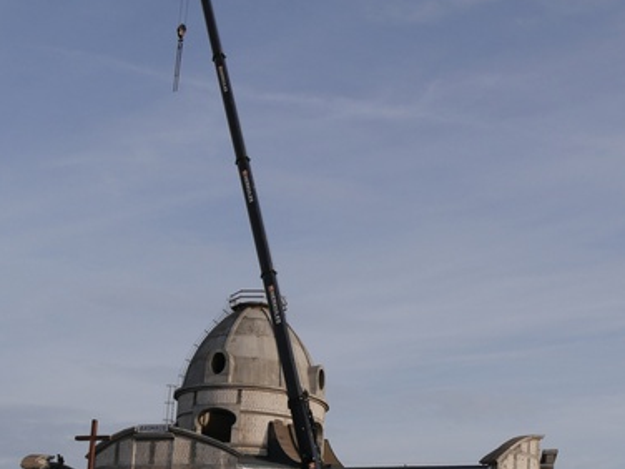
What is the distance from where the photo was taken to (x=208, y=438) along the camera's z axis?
57.9 metres

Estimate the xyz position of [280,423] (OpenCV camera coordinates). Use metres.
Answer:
(-2.01, 11.72, 64.29)

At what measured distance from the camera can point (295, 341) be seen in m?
68.8

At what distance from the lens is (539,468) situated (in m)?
60.0

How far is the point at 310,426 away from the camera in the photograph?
48060 mm

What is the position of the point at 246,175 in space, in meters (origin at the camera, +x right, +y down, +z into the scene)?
(-3.06, -2.74, 50.14)

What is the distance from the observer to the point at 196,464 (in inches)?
2258

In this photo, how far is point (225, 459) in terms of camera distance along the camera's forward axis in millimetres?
57035

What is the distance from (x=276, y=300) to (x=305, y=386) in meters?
19.6

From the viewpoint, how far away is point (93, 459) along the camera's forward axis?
5639 centimetres

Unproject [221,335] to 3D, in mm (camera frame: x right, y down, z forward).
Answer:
(-5777, 6522, 67427)

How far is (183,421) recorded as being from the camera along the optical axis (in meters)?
66.2

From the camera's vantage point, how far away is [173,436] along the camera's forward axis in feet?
191
